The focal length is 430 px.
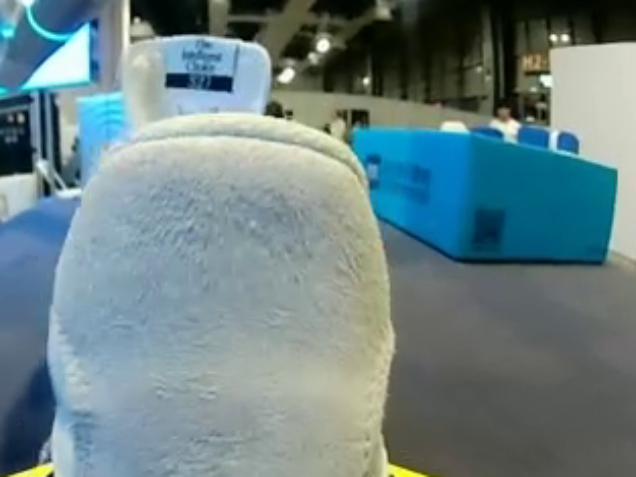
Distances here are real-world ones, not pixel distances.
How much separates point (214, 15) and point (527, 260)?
7.035 metres

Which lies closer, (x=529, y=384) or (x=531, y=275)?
(x=529, y=384)

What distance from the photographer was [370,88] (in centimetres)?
721.0

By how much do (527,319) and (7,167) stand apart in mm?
4901

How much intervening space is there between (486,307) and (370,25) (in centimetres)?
772.0

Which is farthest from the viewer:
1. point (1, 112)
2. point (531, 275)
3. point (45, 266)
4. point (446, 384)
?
point (1, 112)

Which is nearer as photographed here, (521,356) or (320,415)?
(320,415)

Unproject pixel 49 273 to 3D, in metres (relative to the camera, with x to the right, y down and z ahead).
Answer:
(-0.260, 0.026, 0.358)

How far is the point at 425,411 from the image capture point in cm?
19.6

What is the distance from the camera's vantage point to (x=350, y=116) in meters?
6.843

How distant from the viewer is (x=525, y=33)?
5.343 m

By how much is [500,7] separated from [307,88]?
11.817ft

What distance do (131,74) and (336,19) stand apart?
7676 millimetres

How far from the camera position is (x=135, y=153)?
56 mm

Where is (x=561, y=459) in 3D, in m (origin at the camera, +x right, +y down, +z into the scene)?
(0.123, 0.094, 0.160)

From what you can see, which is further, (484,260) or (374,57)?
(374,57)

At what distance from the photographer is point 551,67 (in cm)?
478.1

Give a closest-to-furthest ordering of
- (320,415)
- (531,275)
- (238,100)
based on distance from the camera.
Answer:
1. (320,415)
2. (238,100)
3. (531,275)

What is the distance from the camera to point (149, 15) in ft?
18.970

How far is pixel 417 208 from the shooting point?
21.77 inches

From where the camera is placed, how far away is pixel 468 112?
20.866 ft

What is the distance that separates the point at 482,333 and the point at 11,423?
297mm

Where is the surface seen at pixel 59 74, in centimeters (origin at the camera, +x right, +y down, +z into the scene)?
(-107.6, -79.2, 155.5)
